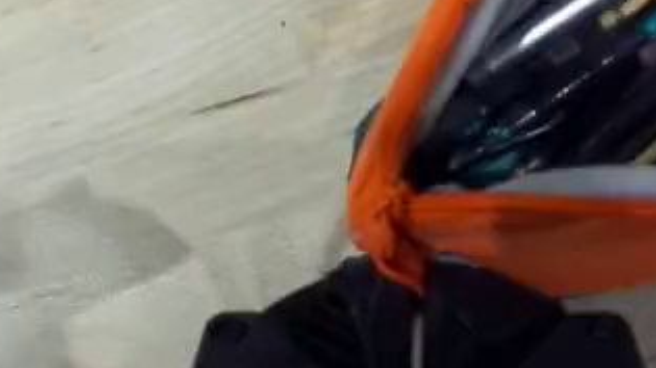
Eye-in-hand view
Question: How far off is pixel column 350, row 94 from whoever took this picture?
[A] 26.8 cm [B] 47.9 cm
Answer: [A]

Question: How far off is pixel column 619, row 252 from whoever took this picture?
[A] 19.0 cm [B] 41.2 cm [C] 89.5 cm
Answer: [A]

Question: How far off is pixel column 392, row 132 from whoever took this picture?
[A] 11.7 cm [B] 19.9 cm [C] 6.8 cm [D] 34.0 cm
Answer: [B]

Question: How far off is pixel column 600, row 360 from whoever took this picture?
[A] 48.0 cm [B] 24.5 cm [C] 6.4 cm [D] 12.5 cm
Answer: [D]

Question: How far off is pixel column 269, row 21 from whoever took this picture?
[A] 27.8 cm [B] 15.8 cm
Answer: [A]

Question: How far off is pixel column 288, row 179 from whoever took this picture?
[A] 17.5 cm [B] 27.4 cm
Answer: [B]

